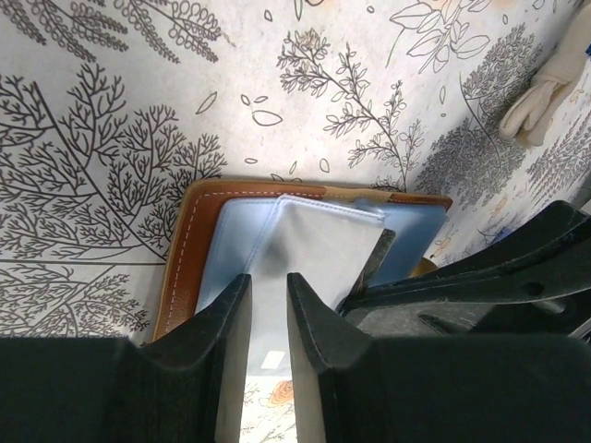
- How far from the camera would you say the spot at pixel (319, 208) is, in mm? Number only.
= 145
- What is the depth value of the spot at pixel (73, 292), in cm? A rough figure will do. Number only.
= 11
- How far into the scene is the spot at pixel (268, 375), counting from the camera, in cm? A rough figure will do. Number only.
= 20
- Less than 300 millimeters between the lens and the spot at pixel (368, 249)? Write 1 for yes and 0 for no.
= 1
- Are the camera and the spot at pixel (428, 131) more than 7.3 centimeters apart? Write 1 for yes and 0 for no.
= 1
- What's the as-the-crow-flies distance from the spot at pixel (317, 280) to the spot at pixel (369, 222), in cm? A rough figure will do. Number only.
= 3
